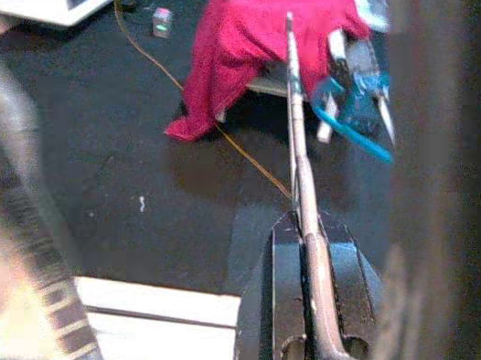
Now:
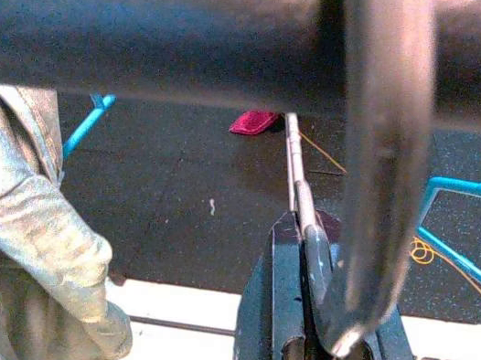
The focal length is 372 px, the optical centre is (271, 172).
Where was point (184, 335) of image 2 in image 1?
[106, 325]
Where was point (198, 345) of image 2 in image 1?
[122, 335]
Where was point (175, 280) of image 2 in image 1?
[99, 272]
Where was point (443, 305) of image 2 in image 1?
hidden
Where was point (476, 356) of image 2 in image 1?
hidden
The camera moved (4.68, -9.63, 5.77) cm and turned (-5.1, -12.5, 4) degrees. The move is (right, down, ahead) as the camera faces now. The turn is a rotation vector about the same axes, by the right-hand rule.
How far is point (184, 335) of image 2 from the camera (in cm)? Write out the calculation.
Match in image 1: (106, 325)
Lens distortion: small
With the camera's turn undone = (106, 325) rotated by (5.1, 12.5, -4) degrees = (208, 286)
Parallax in y = 286 - 335 = -49 px
Pixels from centre = 286 - 172 = 114 px
Depth = (focal length * move down - pixels from centre * move ahead) / parallax = (372 * (-9.63) - 114 * 5.77) / (-49) = (-3582.36 - 657.78) / (-49) = -4240.14 / (-49) = 86.5 cm
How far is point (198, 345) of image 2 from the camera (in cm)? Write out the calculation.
Match in image 1: (122, 335)
Lens distortion: small
With the camera's turn undone = (122, 335) rotated by (5.1, 12.5, -4) degrees = (223, 295)
Parallax in y = 295 - 345 = -50 px
Pixels from centre = 295 - 172 = 123 px
Depth = (focal length * move down - pixels from centre * move ahead) / parallax = (372 * (-9.63) - 123 * 5.77) / (-50) = (-3582.36 - 709.71) / (-50) = -4292.07 / (-50) = 85.8 cm
